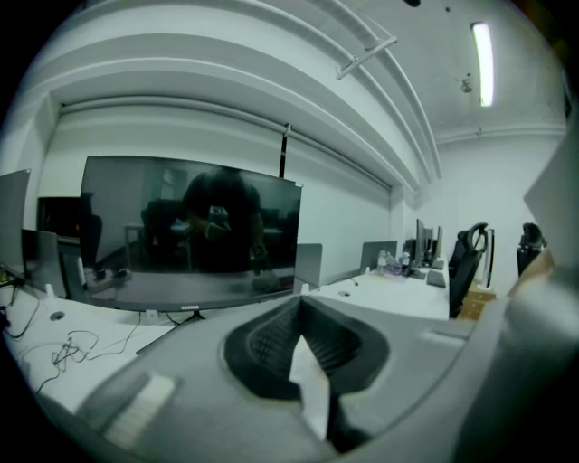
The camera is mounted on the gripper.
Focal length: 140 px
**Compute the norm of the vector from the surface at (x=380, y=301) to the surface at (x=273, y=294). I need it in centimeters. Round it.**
My estimate is 47cm.

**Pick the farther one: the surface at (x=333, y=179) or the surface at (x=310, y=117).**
Probably the surface at (x=333, y=179).

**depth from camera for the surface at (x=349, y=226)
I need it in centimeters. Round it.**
Looks like 90cm.

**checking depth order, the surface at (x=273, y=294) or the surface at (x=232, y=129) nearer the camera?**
The surface at (x=273, y=294).

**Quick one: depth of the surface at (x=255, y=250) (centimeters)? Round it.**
28cm or so.

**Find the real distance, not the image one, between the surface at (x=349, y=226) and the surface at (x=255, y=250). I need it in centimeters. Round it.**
Roughly 79cm in a straight line.

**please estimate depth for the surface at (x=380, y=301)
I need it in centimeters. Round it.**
It's 47cm away.

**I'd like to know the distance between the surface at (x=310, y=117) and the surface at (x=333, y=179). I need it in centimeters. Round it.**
About 39cm apart.

